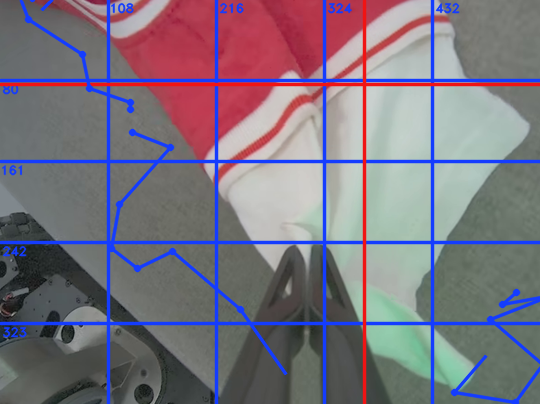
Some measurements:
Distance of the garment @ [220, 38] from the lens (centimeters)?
About 13.5 centimetres.
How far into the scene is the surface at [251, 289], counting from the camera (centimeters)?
About 17.3 centimetres.
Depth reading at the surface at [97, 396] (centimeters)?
About 34.5 centimetres.
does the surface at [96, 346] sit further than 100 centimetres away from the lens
No.
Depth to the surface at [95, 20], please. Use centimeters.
About 17.7 centimetres.
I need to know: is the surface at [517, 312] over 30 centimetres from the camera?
No.
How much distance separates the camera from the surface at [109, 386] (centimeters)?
About 37.1 centimetres.
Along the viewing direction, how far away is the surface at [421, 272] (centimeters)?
About 13.7 centimetres.
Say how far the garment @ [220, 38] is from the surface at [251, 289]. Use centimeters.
About 11.6 centimetres.
